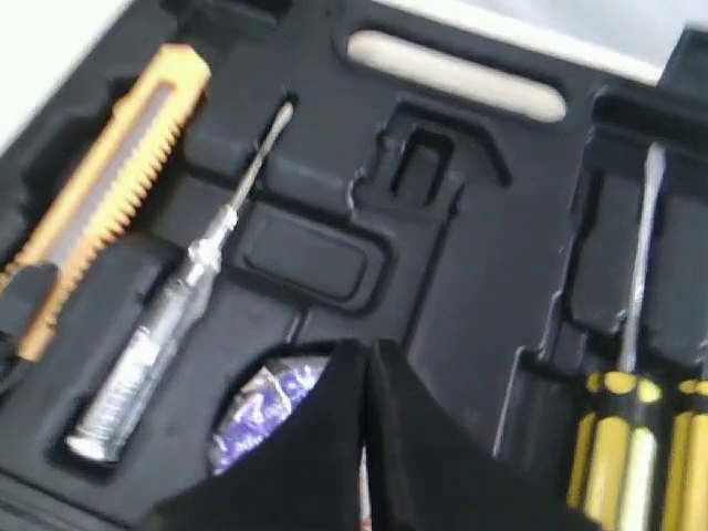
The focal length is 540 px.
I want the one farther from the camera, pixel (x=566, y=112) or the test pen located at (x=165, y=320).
pixel (x=566, y=112)
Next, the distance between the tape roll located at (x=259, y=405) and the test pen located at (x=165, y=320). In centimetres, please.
3.8
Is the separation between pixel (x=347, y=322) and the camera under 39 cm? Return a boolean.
true
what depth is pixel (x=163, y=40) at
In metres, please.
0.215
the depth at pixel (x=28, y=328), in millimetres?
161
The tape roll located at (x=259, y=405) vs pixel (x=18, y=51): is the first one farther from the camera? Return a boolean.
false
